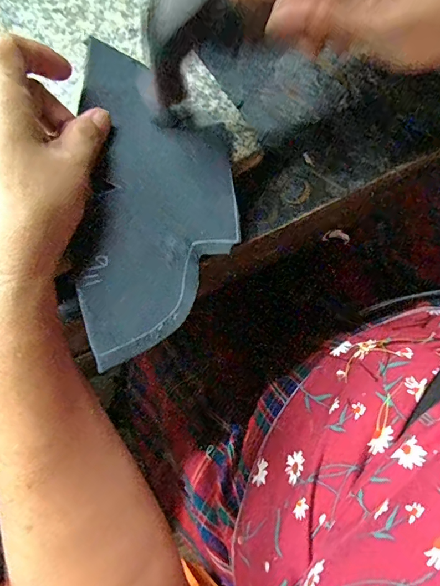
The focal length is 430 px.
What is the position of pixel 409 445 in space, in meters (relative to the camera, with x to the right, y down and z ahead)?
(0.110, 0.088, 0.249)

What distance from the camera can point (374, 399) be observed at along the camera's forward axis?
0.945ft

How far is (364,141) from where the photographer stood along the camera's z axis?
0.285 meters

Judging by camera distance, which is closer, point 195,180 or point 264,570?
point 195,180

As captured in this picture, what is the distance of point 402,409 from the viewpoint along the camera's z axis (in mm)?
278

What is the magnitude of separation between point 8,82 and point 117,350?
0.137m

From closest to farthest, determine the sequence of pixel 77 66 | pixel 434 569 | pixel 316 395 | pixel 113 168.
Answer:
pixel 434 569, pixel 113 168, pixel 77 66, pixel 316 395

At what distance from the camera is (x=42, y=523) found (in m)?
0.196

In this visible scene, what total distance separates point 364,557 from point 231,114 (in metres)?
0.251

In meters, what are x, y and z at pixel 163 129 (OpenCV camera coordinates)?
(-0.035, -0.101, 0.265)

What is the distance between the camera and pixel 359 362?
31.6 centimetres

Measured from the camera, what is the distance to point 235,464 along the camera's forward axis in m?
0.366

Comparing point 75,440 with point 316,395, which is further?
point 316,395

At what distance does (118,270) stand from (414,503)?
0.185 metres

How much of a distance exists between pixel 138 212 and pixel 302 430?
19.2 centimetres

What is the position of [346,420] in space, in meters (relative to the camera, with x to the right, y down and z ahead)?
(0.085, 0.086, 0.291)

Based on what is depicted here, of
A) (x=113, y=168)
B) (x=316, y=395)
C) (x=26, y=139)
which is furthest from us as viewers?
(x=316, y=395)

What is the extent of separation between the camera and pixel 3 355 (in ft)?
0.621

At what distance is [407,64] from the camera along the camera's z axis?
22.6 centimetres

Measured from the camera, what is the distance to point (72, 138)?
22.6 cm

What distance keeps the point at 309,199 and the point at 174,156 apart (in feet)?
0.294

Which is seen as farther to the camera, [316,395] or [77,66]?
[316,395]

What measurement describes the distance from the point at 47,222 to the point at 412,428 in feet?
0.786
